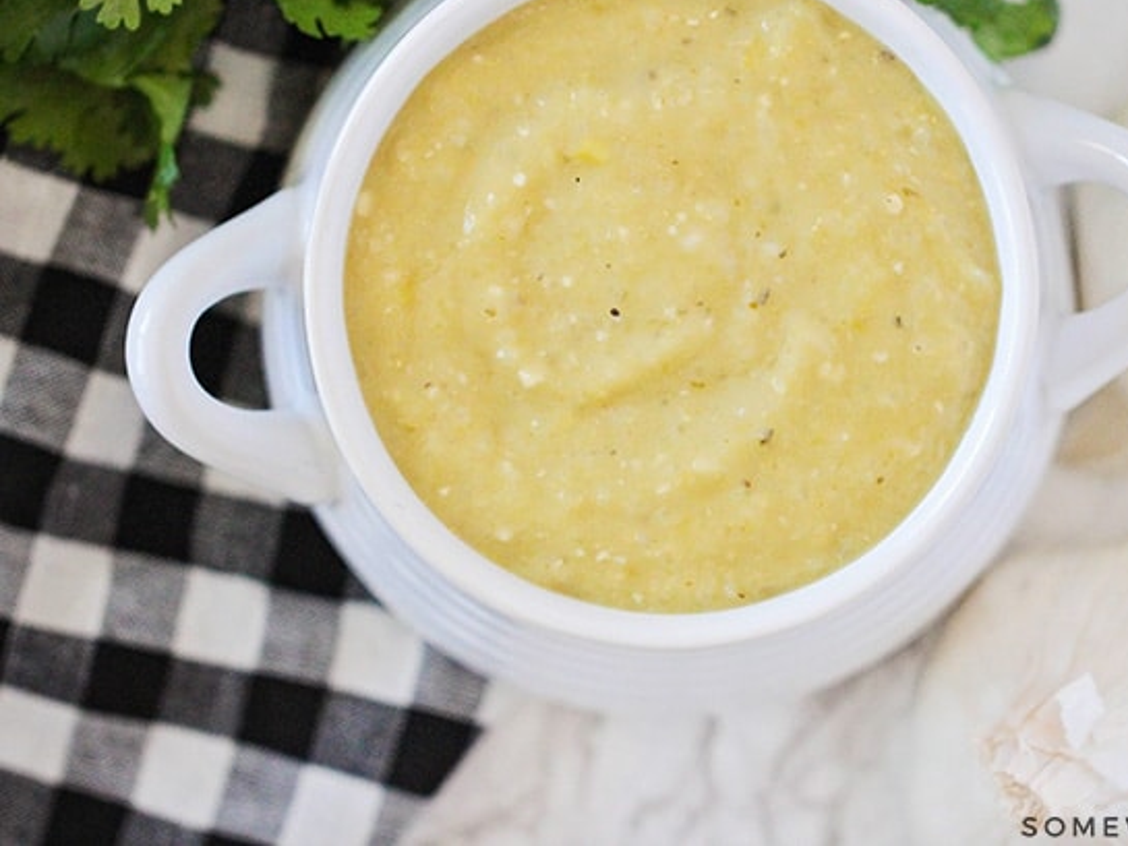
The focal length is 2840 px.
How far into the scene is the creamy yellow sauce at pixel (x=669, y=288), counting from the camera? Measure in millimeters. The camera is 485 millimeters from the creamy yellow sauce at pixel (x=669, y=288).
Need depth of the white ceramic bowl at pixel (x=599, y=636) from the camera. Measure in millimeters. Its depth is about 480 millimeters.
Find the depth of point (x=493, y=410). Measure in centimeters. 48.3 centimeters or so.
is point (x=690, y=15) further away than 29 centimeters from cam yes
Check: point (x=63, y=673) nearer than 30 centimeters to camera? no
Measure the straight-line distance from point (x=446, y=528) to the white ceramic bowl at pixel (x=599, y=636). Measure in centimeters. About 3.2 centimeters, straight-line.
